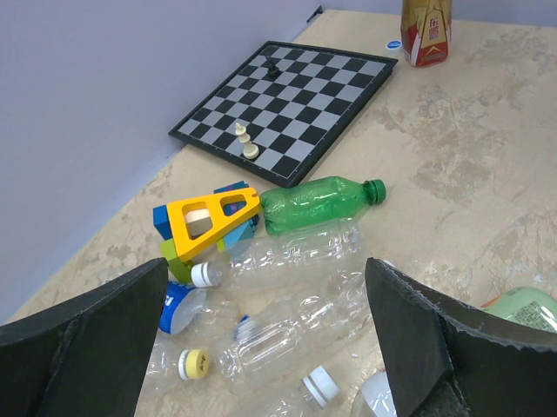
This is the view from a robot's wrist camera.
(1) Which way should the wrist shift in the image, right or left, to go from hovering above the white cap near (319,384) to hovering above the yellow cap near (194,360)?
A. left B. right
Solution: A.
(2) If you reflected this image in a mirror held along its side edge, would the reflection show the yellow cap near (194,360) to the right or left of the green cap near (376,190)?
A. right B. left
Solution: A.
(3) If you push the green cap near (376,190) sideways from its left side, as seen from the camera, does it move away from the gripper or toward the gripper?
A. toward the gripper B. away from the gripper
Solution: B.
